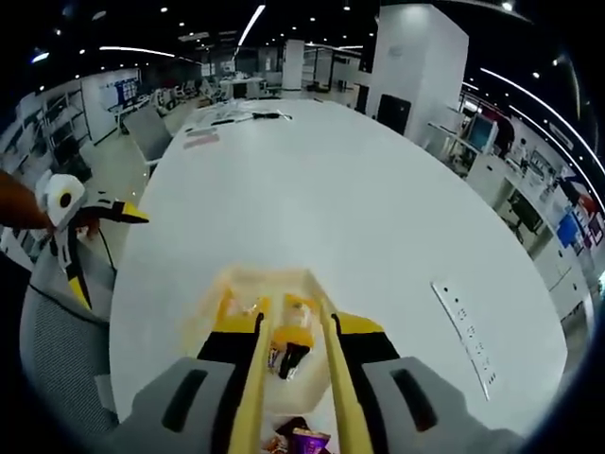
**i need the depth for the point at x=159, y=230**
0.351 m

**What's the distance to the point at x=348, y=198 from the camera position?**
0.466 m

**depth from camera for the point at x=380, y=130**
0.958 m

